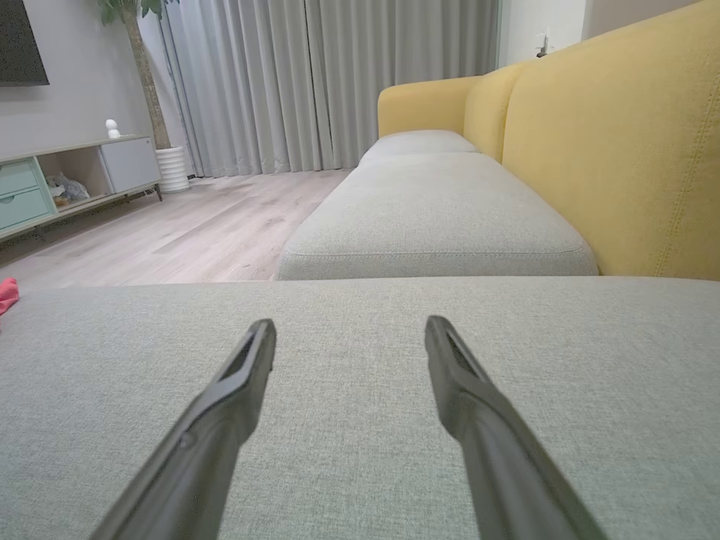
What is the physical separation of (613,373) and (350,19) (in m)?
3.709

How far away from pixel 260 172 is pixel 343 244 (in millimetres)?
3455

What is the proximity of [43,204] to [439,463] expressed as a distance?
254.4 cm

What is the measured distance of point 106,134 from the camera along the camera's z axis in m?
2.793

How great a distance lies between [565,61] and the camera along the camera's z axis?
0.942 m

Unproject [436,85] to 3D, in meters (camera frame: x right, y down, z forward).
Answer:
(0.532, -1.283, 2.694)

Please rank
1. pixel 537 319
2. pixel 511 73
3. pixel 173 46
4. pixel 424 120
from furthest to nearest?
pixel 173 46 > pixel 424 120 > pixel 511 73 > pixel 537 319

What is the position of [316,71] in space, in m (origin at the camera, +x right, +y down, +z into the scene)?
(-0.390, -1.771, 3.428)

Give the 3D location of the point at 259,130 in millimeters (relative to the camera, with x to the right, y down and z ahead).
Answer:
(-986, -1359, 3678)

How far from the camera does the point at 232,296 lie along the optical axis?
418mm

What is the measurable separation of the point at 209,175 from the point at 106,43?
136.9 centimetres

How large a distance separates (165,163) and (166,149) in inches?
4.27

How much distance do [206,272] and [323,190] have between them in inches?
57.99

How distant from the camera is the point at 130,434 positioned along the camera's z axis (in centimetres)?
22.4

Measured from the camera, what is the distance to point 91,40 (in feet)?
8.856

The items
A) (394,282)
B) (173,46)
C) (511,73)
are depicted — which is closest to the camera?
(394,282)

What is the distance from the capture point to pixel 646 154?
0.540 meters

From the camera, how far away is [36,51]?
218.2cm

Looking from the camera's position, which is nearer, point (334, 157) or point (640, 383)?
point (640, 383)

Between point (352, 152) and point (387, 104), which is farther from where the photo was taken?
point (352, 152)

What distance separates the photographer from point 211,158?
3833 mm

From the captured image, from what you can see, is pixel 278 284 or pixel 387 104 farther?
pixel 387 104

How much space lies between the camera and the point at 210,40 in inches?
135.75
